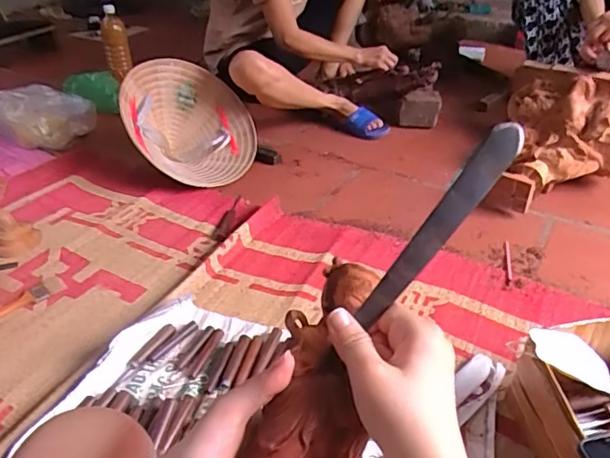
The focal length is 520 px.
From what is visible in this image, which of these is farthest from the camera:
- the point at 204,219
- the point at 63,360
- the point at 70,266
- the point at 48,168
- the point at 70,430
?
the point at 48,168

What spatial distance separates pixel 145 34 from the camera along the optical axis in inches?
94.99

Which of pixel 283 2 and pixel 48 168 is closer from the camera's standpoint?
pixel 48 168

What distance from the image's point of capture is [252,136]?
152.3 centimetres

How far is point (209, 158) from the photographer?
4.936ft

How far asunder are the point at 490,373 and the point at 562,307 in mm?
264

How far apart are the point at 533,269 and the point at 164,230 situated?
32.74 inches

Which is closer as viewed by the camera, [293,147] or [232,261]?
[232,261]

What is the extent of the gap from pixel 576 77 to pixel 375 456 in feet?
4.22

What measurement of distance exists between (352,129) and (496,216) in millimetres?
591

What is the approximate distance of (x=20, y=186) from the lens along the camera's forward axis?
4.267 ft

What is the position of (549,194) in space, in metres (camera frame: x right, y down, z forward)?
(0.641, -0.090, 1.404)

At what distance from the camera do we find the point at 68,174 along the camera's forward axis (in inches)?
54.14

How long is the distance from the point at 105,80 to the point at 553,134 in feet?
4.29

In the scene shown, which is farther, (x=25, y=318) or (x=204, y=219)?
(x=204, y=219)

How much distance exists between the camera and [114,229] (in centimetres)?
121.4

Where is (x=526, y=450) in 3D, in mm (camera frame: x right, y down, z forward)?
(329, 330, 777)

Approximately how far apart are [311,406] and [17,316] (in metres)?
0.85

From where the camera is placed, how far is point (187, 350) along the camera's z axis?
90.5 cm

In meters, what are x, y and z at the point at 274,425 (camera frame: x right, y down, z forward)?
(-0.019, 0.120, 0.312)

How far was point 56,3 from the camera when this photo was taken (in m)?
2.50

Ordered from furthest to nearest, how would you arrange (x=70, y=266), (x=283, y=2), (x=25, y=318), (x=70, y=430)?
1. (x=283, y=2)
2. (x=70, y=266)
3. (x=25, y=318)
4. (x=70, y=430)

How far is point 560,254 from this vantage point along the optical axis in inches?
46.79
